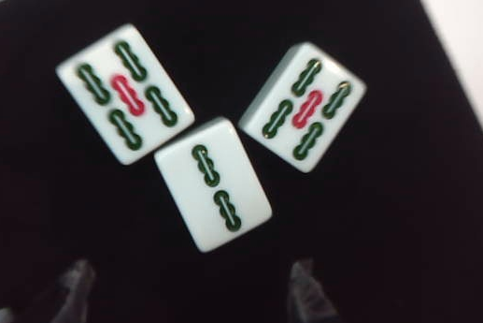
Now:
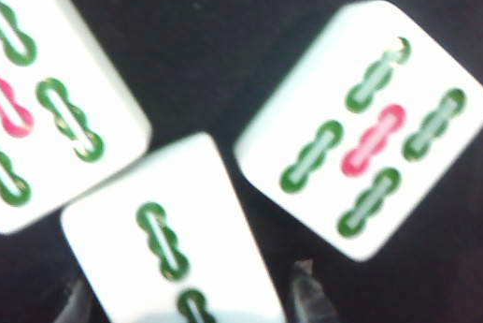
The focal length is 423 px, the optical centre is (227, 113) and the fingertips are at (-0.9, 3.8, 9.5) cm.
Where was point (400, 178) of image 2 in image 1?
[323, 128]
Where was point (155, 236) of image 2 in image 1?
[202, 162]
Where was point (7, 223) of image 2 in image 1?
[129, 158]
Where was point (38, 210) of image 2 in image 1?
[145, 151]
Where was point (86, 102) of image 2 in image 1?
[168, 97]
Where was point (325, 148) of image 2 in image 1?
[284, 114]
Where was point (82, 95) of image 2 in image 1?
[167, 94]
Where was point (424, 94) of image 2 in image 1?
[330, 85]
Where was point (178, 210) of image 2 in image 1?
[213, 148]
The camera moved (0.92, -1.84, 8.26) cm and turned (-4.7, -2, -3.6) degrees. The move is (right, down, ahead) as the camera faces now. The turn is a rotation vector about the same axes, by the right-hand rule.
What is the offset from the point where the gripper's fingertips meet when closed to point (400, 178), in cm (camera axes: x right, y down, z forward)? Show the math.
Match in image 1: (323, 128)
Lens distortion: small
Corrected for the turn = (323, 128) rotated by (4.7, 2, 3.6) degrees = (339, 100)
Parallax in y = 100 − 178 = -78 px
Pixels from centre = 100 − 113 = -13 px
Depth = (focal length × move down − pixels from centre × move ahead) ÷ parallax = (423 × (-1.84) − (-13) × 8.26) ÷ (-78) = (-778.32 − (-107.38)) ÷ (-78) = -670.94 ÷ (-78) = 8.6 cm
Right of the camera = (x − centre x) × depth ÷ focal length = (400 − 227) × 8.6 ÷ 423 = 3.5 cm
Down from the camera = (y − centre y) × depth ÷ focal length = (178 − 113) × 8.6 ÷ 423 = 1.3 cm
Offset = (right, down, depth) − fingertips = (3.5, 1.3, 8.6) − (-0.9, 3.8, 9.5) = (4.4, -2.5, -0.9) cm
Between the fingers? no
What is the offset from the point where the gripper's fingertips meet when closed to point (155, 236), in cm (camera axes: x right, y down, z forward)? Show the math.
Match in image 1: (202, 162)
Lens distortion: small
Corrected for the turn = (202, 162) rotated by (4.7, 2, 3.6) degrees = (215, 126)
Parallax in y = 126 − 236 = -110 px
Pixels from centre = 126 − 113 = 13 px
Depth = (focal length × move down − pixels from centre × move ahead) ÷ parallax = (423 × (-1.84) − 13 × 8.26) ÷ (-110) = (-778.32 − 107.38) ÷ (-110) = -885.7 ÷ (-110) = 8.1 cm
Right of the camera = (x − centre x) × depth ÷ focal length = (155 − 227) × 8.1 ÷ 423 = -1.4 cm
Down from the camera = (y − centre y) × depth ÷ focal length = (236 − 113) × 8.1 ÷ 423 = 2.4 cm
Offset = (right, down, depth) − fingertips = (-1.4, 2.4, 8.1) − (-0.9, 3.8, 9.5) = (-0.5, -1.4, -1.4) cm
Between the fingers? no
